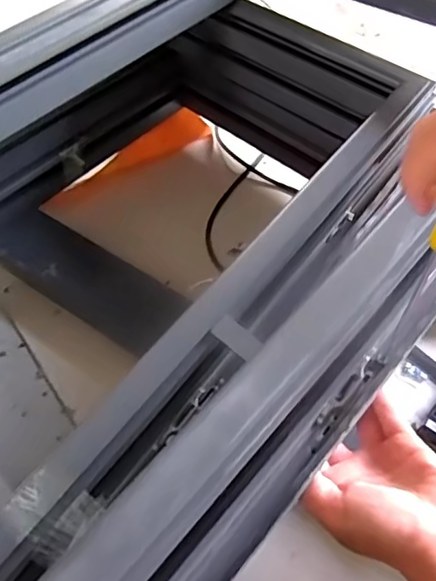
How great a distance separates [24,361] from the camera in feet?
2.84

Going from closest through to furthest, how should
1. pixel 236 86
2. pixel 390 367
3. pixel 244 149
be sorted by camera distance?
pixel 390 367
pixel 236 86
pixel 244 149

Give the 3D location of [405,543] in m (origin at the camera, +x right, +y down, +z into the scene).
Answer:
(0.109, 0.144, 0.321)

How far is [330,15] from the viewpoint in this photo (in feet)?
4.50

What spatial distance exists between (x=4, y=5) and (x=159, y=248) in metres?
0.92

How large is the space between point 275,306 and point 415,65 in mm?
1124

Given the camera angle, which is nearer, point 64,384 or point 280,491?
point 280,491

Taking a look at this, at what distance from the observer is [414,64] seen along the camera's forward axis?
1.37 metres

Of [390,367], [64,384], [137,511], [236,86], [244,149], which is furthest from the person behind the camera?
[244,149]

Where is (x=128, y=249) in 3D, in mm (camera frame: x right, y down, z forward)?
(-147, -73, 923)

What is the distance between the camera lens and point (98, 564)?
0.30 metres

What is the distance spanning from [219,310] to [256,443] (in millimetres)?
187

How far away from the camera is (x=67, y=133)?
3.035 feet

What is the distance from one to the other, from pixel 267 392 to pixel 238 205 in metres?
0.72

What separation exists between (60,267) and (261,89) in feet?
1.46

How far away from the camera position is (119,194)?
38.72 inches

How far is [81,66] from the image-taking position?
0.67m

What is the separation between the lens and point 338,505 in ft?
1.15

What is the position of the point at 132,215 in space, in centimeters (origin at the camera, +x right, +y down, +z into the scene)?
(-14.8, -13.7, 96.7)

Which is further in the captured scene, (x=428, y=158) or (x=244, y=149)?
(x=244, y=149)

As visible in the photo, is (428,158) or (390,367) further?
(390,367)

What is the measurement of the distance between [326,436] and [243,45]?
65.5cm

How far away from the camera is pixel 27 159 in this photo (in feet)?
2.90
